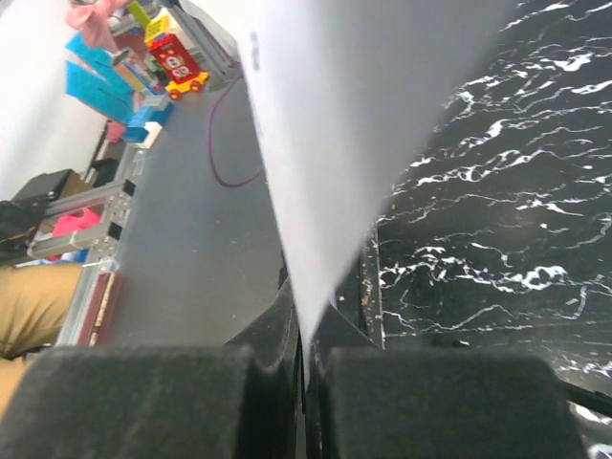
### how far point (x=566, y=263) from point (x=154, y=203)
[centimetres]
Somewhere around 70.3cm.

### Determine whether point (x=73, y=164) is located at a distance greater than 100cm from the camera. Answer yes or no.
Yes.

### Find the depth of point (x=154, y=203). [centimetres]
Somewhere near 76.7cm.

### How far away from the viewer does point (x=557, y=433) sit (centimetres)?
The depth is 2.9cm.

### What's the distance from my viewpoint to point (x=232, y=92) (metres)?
Roughly 0.832m from the viewpoint.

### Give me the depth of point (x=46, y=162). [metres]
2.215m, roughly.

